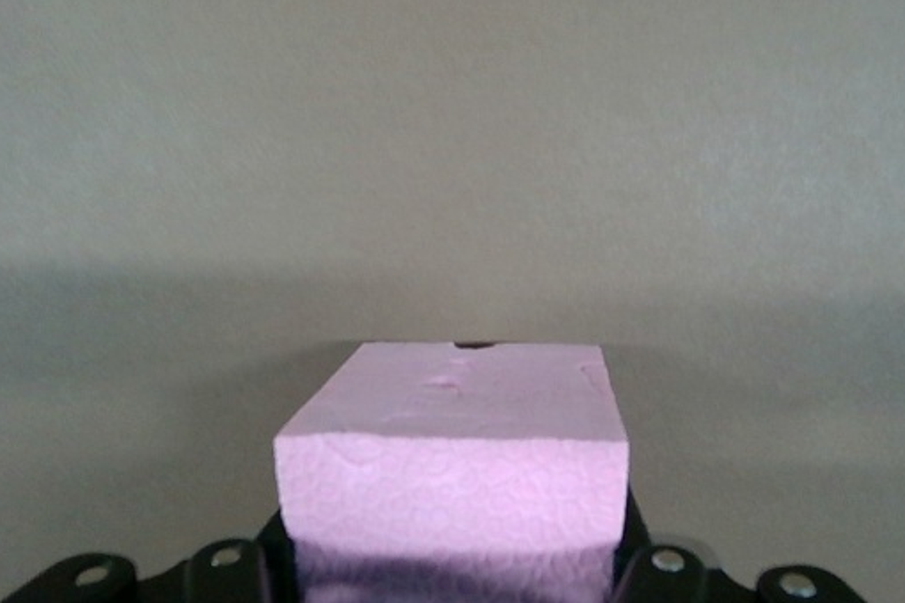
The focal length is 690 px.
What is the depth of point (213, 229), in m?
0.190
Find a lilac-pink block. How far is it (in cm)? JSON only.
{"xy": [453, 479], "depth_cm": 11.5}
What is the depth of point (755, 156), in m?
0.198
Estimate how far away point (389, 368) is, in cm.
16.1
